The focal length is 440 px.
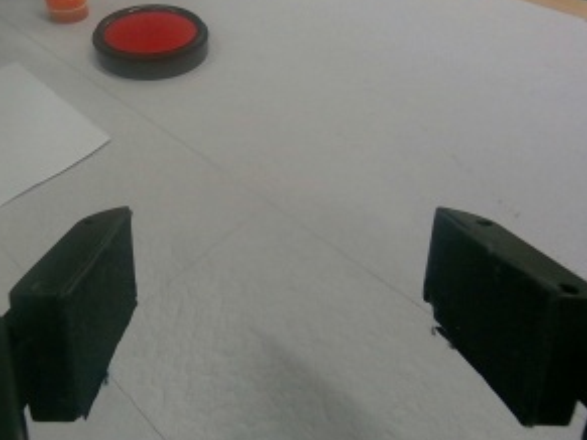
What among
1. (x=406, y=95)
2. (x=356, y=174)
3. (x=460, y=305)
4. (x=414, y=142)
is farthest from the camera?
(x=406, y=95)

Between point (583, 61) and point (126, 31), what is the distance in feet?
0.947

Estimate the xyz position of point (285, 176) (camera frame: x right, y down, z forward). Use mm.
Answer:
(-4, -20, 200)

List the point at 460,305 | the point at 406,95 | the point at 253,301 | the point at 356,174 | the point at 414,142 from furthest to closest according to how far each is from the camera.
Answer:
the point at 406,95
the point at 414,142
the point at 356,174
the point at 253,301
the point at 460,305

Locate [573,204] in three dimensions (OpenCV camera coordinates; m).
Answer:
(0.122, -0.007, 0.208)

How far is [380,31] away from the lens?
30.2 cm

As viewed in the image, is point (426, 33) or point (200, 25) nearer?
point (200, 25)

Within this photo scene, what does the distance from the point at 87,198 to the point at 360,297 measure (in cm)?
11.8

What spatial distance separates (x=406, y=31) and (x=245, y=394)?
26.5 centimetres

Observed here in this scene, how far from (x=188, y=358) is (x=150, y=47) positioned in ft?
0.591

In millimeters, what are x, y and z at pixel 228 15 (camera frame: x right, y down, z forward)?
(-45, -142, 297)

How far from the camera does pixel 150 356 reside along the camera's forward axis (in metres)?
0.138

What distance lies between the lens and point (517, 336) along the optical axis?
0.079 metres

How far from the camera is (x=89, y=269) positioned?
0.071m

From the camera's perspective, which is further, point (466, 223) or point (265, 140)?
point (265, 140)

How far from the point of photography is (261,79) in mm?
249

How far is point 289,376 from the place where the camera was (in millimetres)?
140

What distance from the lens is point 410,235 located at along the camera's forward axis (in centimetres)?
18.5

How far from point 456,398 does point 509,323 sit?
7.4 centimetres

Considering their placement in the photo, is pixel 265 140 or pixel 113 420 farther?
pixel 265 140

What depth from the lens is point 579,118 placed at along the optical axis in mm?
256

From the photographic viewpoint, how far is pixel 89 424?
123 millimetres

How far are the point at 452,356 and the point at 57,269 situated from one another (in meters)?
0.129
